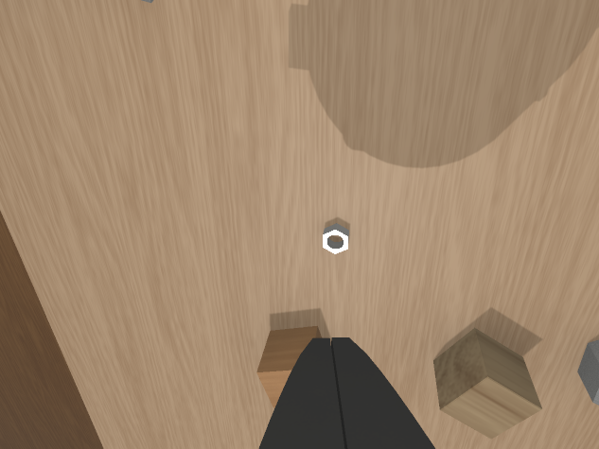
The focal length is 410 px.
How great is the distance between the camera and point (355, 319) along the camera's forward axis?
0.798 feet

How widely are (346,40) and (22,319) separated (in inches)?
58.23

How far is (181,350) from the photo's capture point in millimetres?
283

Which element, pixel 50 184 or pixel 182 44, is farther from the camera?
pixel 50 184

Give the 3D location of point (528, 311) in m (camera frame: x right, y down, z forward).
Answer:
(0.121, 0.046, 0.220)

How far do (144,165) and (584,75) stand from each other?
0.200 m

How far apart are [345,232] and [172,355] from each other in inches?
6.37

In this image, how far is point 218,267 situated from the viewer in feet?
0.791

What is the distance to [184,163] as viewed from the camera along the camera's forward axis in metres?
0.210

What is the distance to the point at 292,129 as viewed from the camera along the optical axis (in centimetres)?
19.2

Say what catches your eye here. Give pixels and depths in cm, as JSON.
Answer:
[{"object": "block", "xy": [282, 357], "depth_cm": 23.6}, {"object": "nut", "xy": [335, 245], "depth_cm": 21.6}]

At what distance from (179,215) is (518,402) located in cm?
19.9

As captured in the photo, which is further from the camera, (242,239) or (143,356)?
(143,356)

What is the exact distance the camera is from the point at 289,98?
185 mm

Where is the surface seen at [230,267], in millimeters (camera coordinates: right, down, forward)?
(-40, 25, 240)

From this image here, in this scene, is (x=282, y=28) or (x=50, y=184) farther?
(x=50, y=184)

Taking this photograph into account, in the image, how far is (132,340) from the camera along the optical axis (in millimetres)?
287

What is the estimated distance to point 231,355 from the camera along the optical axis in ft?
0.910
